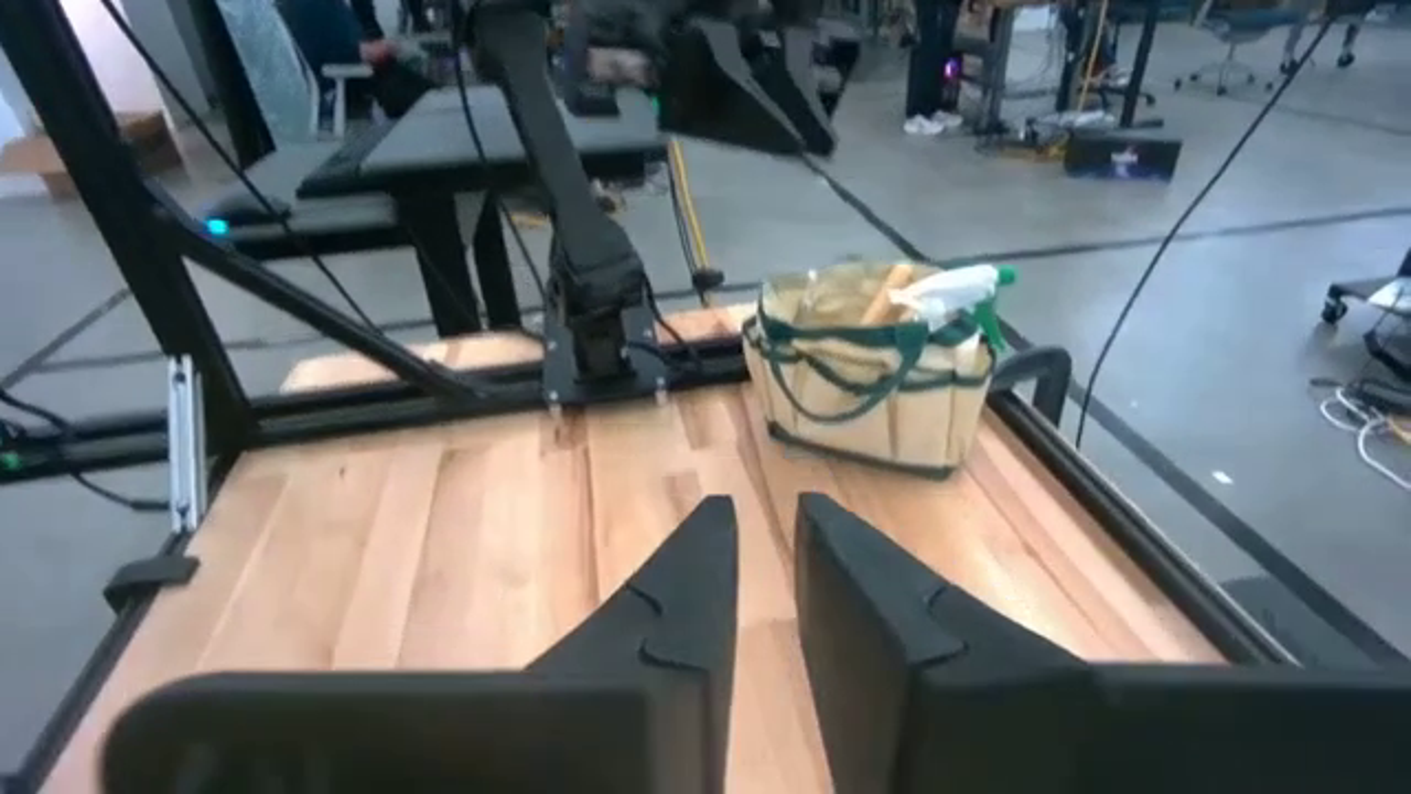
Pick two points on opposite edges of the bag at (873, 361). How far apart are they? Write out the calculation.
True span ≈ 20.4 cm
Opposite edges: (743, 331), (985, 388)
Apparent span = √((985 - 743)² + (388 - 331)²) = 249 px
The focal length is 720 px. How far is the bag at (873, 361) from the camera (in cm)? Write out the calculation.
Distance = focal length · true span / apparent span = 720 · 20.4 / 249 = 59.0 cm
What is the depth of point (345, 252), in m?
1.085
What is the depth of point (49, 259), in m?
3.653
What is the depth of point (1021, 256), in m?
3.140
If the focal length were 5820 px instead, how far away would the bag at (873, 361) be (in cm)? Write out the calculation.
Distance = focal length · true span / apparent span = 5820 · 20.4 / 249 = 476.8 cm
